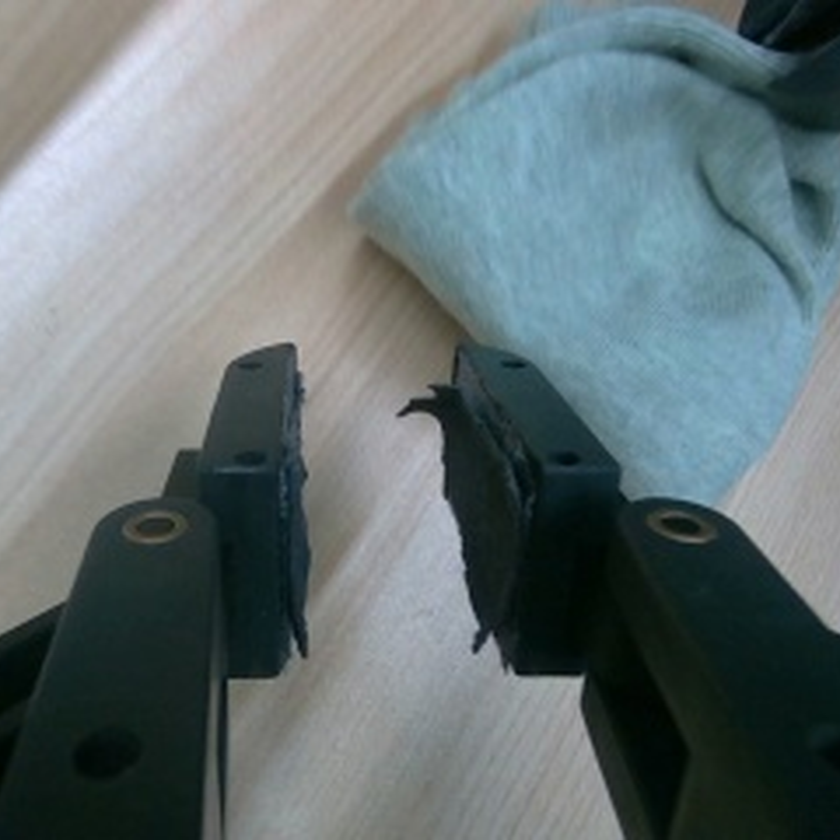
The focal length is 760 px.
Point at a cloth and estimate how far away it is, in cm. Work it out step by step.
Position in the image: (617, 218)
Endpoints: (498, 68), (803, 372)
Span in pixels = sqrt((803 - 498)**2 + (372 - 68)**2) = 431 px
True span ~ 6.9 cm
Depth = focal length * true span / span in pixels = 760 * 6.9 / 431 = 12.2 cm
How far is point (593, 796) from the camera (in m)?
0.130
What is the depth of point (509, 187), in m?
0.121
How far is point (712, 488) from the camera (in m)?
0.109
